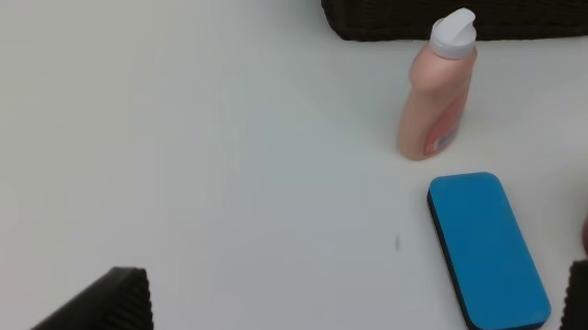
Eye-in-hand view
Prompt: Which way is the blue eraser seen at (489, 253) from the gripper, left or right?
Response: Right, judging by the image.

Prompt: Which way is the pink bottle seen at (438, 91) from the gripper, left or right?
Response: Right, judging by the image.

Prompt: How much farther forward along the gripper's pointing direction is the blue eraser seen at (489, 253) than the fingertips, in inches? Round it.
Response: Roughly 10 in.

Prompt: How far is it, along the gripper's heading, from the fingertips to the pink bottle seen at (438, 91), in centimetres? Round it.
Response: 29 cm more.

